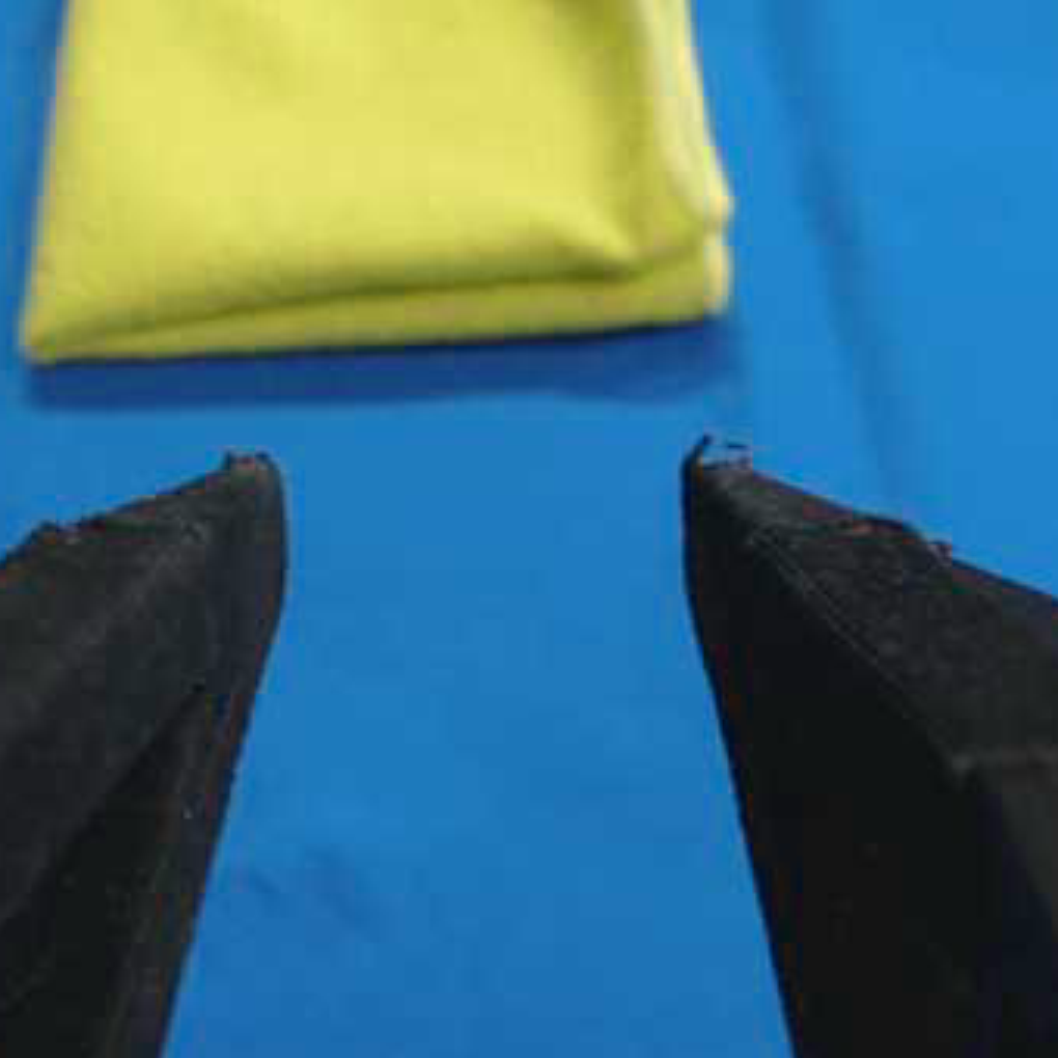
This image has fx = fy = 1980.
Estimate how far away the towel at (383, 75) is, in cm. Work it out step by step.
Actual size ≈ 13.8 cm
Opposite edges: (55, 101), (694, 52)
Size in pixels = √((694 − 55)² + (101 − 52)²) = 641 px
Depth = focal length × actual size / size in pixels = 1980 × 13.8 / 641 = 42.6 cm
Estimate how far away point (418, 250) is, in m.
0.390
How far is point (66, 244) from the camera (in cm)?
39.8
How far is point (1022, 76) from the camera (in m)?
0.441
